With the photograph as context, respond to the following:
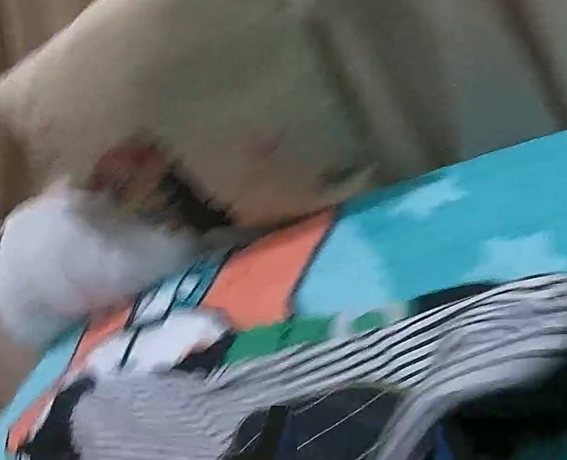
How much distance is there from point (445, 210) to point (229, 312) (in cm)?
18.9

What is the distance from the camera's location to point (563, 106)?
0.312 metres

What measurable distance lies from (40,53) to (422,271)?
1.277 ft

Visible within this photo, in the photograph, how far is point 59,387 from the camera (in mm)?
480

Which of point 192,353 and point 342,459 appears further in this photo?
point 192,353

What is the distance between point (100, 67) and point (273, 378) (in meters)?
0.275

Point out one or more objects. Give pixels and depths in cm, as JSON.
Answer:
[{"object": "pants", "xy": [369, 368], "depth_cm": 20.3}]

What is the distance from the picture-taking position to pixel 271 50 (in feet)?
1.039

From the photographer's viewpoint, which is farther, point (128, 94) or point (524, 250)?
point (128, 94)

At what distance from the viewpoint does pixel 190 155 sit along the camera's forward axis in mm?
373

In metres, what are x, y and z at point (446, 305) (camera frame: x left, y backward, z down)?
(-0.076, -0.199, 0.035)

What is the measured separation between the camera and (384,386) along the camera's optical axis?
0.619ft

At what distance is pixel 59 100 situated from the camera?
36.8 centimetres

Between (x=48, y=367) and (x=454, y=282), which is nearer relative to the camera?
(x=454, y=282)

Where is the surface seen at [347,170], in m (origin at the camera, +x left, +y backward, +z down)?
(-0.056, -0.403, -0.054)

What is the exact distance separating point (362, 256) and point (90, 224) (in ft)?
1.187

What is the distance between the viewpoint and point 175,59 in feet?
1.032

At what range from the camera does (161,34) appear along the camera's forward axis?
302 mm
